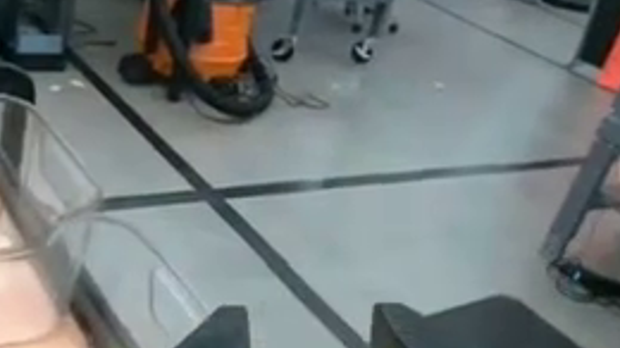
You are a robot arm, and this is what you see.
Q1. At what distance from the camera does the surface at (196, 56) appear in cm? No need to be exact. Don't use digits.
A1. Three hundred seven centimetres.

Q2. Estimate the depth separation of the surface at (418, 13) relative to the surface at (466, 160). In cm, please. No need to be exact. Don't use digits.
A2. Two hundred twenty-seven centimetres.

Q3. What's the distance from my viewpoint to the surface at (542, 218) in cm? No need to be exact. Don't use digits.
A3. Three hundred seven centimetres.

